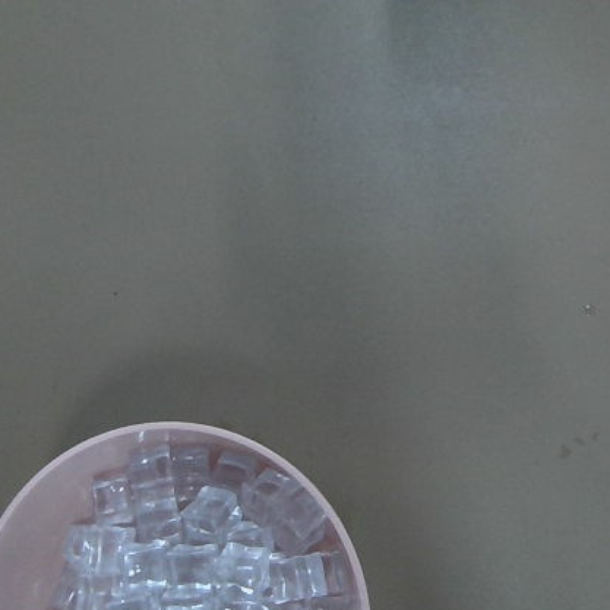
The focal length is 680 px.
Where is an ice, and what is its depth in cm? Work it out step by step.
Pixel: (214, 511)
Endpoints: (187, 538), (232, 493)
Apparent size = √((232 - 187)² + (538 - 493)²) = 64 px
Real size ≈ 3.3 cm
Depth = focal length × real size / apparent size = 680 × 3.3 / 64 = 35.1 cm
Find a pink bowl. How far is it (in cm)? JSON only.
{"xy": [19, 566], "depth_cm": 35.5}
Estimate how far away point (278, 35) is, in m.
0.453
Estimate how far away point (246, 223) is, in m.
0.441
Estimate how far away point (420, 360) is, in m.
0.422
